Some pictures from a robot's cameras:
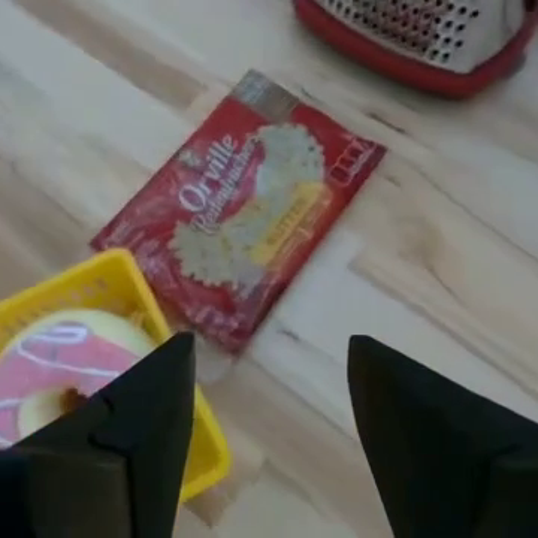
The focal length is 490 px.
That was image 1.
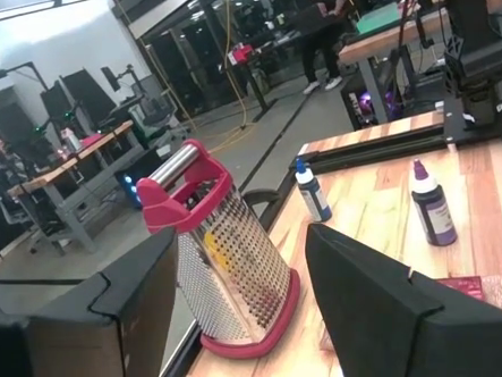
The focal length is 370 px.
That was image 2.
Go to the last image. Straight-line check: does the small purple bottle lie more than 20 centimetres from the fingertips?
yes
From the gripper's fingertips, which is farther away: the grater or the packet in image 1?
the grater
